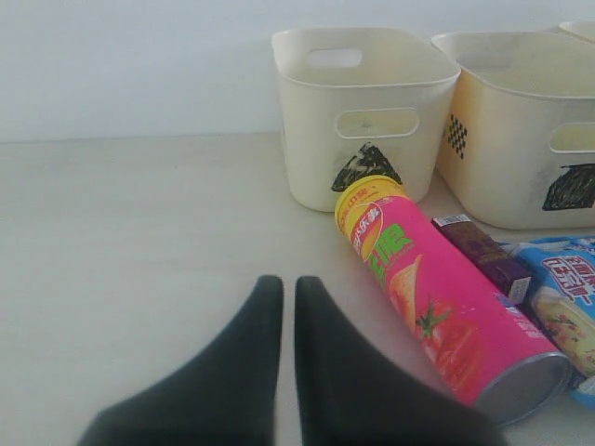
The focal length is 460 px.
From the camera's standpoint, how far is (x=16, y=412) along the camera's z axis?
30.1cm

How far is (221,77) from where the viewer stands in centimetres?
63.1

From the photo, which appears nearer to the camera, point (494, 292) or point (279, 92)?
point (494, 292)

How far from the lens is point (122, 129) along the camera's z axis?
2.144 feet

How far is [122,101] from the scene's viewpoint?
63.2 centimetres

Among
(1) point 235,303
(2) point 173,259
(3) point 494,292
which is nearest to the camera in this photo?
(3) point 494,292

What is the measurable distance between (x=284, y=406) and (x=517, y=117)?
1.040 feet

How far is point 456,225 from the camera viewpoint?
369mm

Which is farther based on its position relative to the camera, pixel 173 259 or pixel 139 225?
pixel 139 225

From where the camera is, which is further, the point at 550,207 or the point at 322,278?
the point at 550,207

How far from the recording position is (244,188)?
0.542 metres

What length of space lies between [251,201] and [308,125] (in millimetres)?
127

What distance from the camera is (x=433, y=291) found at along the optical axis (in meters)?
0.313

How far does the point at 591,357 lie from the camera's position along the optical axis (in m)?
0.280

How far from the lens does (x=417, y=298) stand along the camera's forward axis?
0.321 metres

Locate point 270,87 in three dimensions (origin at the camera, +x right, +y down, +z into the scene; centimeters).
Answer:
(-3.6, -16.2, 64.8)

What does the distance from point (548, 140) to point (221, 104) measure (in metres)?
0.415

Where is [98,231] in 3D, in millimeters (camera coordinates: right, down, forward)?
(-201, 30, 470)

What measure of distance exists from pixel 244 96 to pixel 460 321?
0.460m

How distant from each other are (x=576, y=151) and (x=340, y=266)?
24.7 centimetres

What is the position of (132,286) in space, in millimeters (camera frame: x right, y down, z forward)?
(-142, 73, 400)

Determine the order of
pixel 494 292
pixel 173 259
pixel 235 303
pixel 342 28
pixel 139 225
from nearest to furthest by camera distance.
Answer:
1. pixel 494 292
2. pixel 235 303
3. pixel 173 259
4. pixel 139 225
5. pixel 342 28

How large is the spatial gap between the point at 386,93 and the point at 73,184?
0.381 meters
